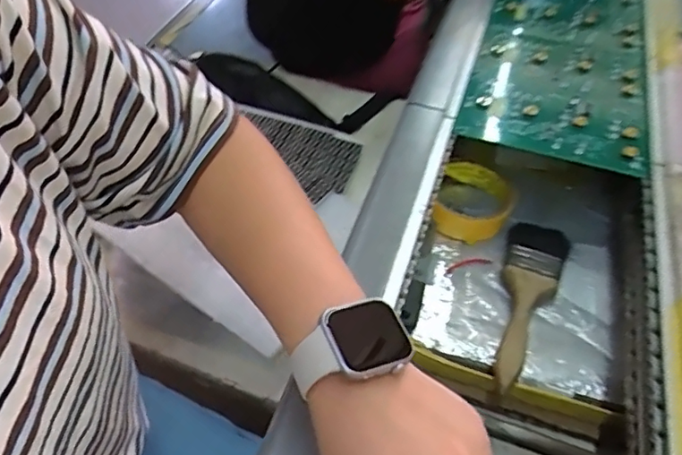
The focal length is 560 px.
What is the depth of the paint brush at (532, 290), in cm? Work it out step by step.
Opposite edges: (542, 227), (502, 394)
True size parallel to the image plane ≈ 14.9 cm
Size in the image = √((542 − 502)² + (394 − 227)²) = 172 px
Distance from the camera = focal length × true size / size in the image = 560 × 14.9 / 172 = 48.5 cm
